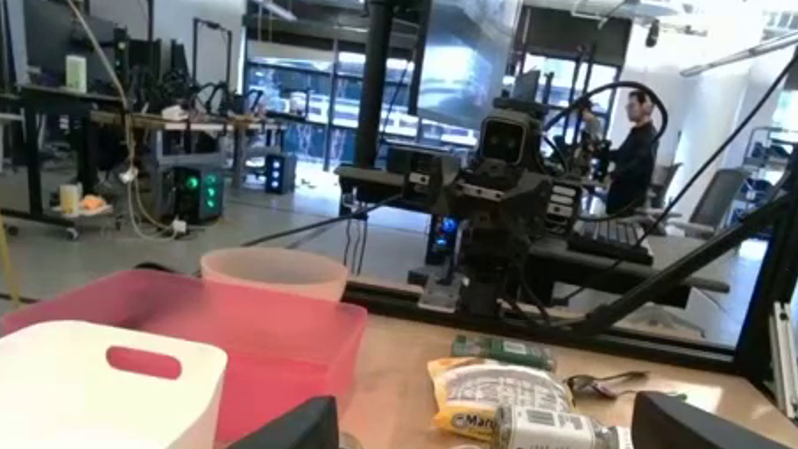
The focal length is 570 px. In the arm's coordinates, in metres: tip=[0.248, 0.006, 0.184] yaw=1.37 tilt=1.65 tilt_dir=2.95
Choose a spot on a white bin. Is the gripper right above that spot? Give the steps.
White bin: pixel (18, 439)
Where the gripper would land: below the image
Error right in the image ≈ -0.261 m
Error up in the image ≈ 0.240 m
Image right, in the arm's axes = (cos(yaw), sin(yaw)) = (cos(1.37), sin(1.37)) = (0.199, 0.980)
Image up, in the arm's axes = (-sin(yaw), cos(yaw)) = (-0.980, 0.199)
Move = error right · image right + error up · image up = -0.261 · (0.199, 0.980) + 0.240 · (-0.980, 0.199) = (-0.287, -0.208) m
Target = tip + move = (0.248, 0.006) + (-0.287, -0.208) = (-0.039, -0.202) m
Distance to move = √((-0.287)² + (-0.208)²) = 0.354 m
Lined up (within 0.02 m)? 0.354 ≥ 0.02, so no
